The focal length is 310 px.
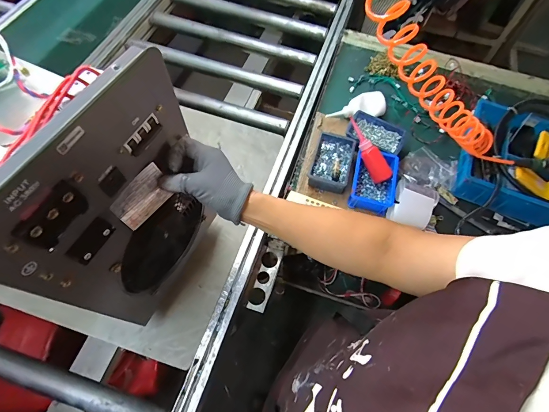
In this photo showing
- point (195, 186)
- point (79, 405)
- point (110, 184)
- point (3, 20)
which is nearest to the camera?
point (110, 184)

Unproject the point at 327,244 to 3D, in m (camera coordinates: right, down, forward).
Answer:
(0.072, 0.051, 0.412)

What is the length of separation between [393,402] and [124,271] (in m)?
0.39

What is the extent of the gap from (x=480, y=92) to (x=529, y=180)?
14.04 inches

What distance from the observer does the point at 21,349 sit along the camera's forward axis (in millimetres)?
944

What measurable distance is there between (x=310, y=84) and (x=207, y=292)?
0.65m

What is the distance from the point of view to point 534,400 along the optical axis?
0.17 metres

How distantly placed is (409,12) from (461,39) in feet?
2.83

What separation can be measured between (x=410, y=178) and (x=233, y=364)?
1.00 meters

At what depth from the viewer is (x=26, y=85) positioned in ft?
1.65

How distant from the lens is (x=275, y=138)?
84.8 cm

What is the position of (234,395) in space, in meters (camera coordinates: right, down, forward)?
(-0.153, 0.733, 1.220)

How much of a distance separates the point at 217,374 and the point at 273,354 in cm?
24.3

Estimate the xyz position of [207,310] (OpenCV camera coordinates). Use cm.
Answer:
(-13.8, 21.6, 65.8)

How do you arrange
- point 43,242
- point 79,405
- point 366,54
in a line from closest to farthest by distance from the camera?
point 43,242, point 79,405, point 366,54

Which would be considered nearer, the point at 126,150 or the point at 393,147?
the point at 126,150

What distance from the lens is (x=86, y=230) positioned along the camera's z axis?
34.9cm

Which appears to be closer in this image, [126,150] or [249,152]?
[126,150]

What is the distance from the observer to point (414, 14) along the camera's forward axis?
1.17 meters

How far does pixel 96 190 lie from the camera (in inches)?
13.42

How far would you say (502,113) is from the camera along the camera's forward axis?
80.9 cm

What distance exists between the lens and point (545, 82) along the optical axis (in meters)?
0.97

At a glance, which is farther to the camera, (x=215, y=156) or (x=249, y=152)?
(x=249, y=152)
